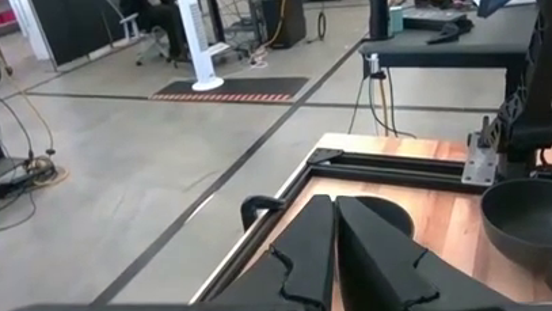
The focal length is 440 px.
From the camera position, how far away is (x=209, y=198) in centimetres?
225.6

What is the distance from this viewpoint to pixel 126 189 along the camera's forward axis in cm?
247.8

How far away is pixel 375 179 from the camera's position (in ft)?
2.684

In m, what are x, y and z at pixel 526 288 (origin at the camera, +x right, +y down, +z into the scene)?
(0.320, 0.169, 0.551)

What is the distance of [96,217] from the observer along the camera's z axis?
2265 mm

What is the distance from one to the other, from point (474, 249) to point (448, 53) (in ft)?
1.604

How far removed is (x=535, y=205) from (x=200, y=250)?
4.981 feet

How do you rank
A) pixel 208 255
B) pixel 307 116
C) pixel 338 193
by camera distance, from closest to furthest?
pixel 338 193 < pixel 208 255 < pixel 307 116

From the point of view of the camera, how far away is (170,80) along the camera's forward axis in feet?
13.297

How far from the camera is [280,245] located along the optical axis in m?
0.077

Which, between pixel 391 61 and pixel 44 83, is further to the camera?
pixel 44 83

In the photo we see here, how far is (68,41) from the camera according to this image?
4.730 meters

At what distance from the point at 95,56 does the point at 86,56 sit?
0.127 metres

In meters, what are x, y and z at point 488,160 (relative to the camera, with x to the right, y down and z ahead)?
(0.367, 0.009, 0.740)

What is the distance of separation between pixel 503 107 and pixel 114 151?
2.674 m

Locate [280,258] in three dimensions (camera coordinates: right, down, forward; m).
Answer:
(0.001, 0.017, 0.072)

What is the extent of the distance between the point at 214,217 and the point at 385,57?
4.360 ft

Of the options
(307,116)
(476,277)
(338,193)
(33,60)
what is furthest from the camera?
(33,60)

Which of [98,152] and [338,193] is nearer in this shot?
[338,193]

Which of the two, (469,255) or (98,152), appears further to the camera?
(98,152)

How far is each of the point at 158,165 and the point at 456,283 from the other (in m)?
2.700

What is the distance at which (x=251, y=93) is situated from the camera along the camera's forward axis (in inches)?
136.89

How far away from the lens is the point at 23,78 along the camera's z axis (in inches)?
185.72
